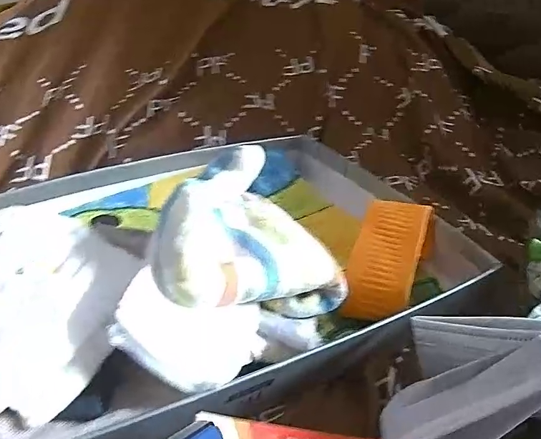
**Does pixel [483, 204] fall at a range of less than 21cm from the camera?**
no

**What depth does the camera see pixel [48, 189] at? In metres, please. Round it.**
0.41m

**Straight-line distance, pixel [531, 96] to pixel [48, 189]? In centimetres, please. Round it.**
47cm

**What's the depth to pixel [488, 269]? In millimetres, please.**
326mm

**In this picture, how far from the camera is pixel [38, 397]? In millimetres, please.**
209mm

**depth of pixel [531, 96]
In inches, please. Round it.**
20in

